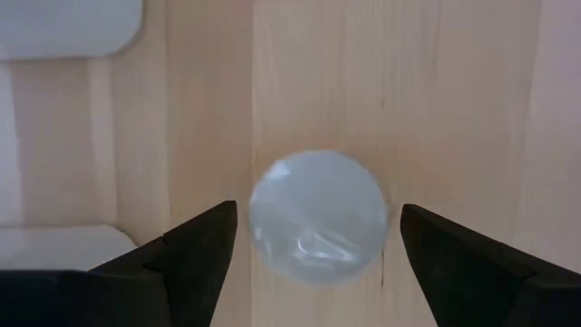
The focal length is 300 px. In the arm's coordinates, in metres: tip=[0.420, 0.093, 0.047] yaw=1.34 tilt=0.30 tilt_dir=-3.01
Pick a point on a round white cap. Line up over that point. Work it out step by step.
Round white cap: at (317, 216)
Spot straight below the gripper: (320, 217)
Error right in the picture ≈ -0.001 m
Error up in the picture ≈ 0.005 m
Picture right, in the arm's axes = (cos(yaw), sin(yaw)) = (cos(1.34), sin(1.34)) = (0.229, 0.973)
Picture up, in the arm's axes = (-sin(yaw), cos(yaw)) = (-0.973, 0.229)
Move = error right · picture right + error up · picture up = -0.001 · (0.229, 0.973) + 0.005 · (-0.973, 0.229) = (-0.005, 0.000) m
Goal = tip + move = (0.420, 0.093) + (-0.005, 0.000) = (0.415, 0.093) m
Distance to move = √((-0.005)² + 0.000²) = 0.005 m
Lined up before the move (within 0.02 m)? 0.005 < 0.02, so yes
